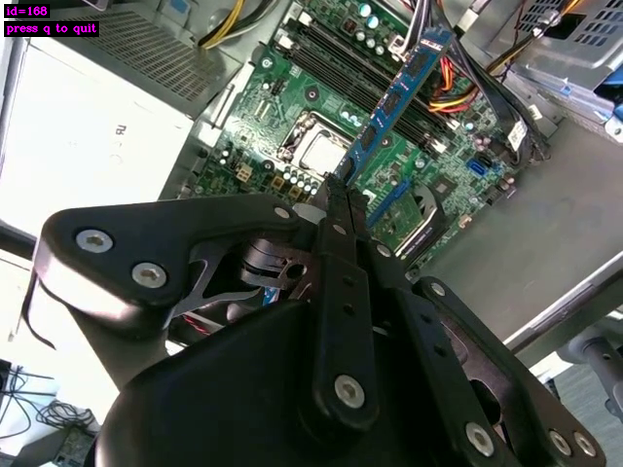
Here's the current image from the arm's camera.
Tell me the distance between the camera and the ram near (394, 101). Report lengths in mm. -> 166 mm.
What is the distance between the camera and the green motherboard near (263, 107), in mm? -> 322 mm.
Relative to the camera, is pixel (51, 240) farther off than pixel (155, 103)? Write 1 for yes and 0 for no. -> 0
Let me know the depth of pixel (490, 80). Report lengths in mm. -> 247 mm.
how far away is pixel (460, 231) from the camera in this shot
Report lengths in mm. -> 386 mm.
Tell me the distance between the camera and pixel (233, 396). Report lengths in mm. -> 61 mm.
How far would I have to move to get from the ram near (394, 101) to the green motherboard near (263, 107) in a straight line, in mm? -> 180 mm.
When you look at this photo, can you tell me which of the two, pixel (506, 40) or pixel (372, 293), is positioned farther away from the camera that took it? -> Pixel (506, 40).
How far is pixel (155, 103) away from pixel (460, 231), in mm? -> 309 mm.
